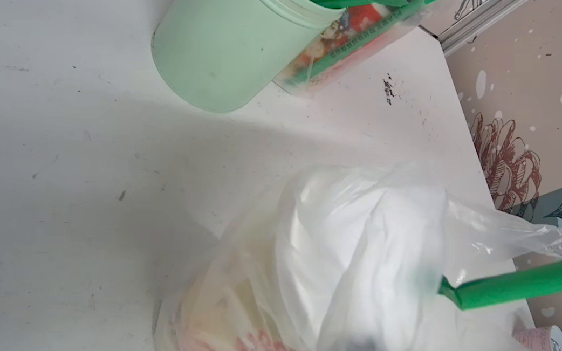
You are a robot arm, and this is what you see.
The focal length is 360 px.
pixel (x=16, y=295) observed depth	0.252m
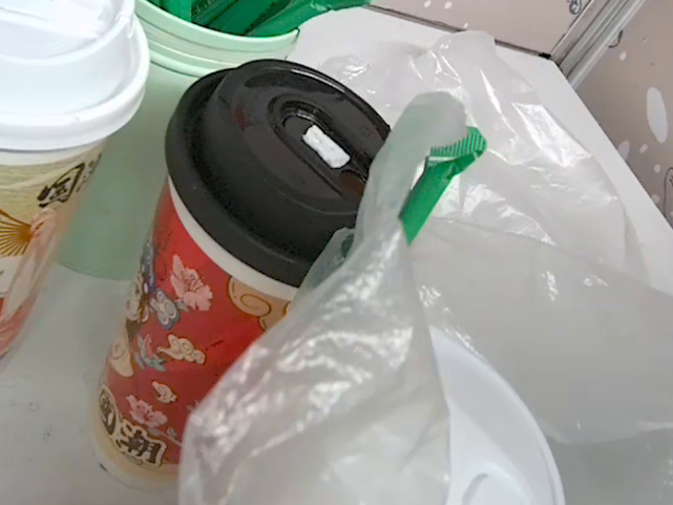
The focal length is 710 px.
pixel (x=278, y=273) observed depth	0.211m
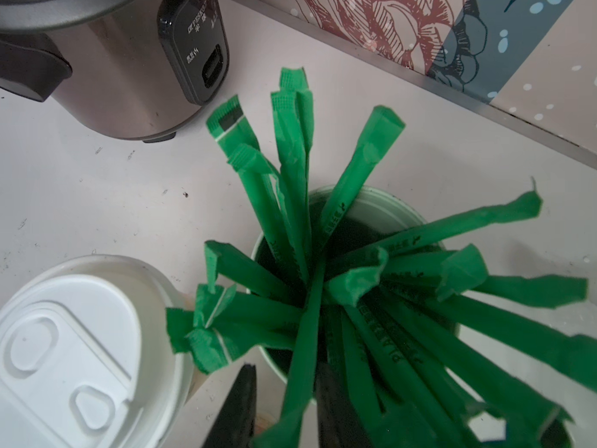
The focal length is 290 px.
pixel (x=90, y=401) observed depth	0.106m
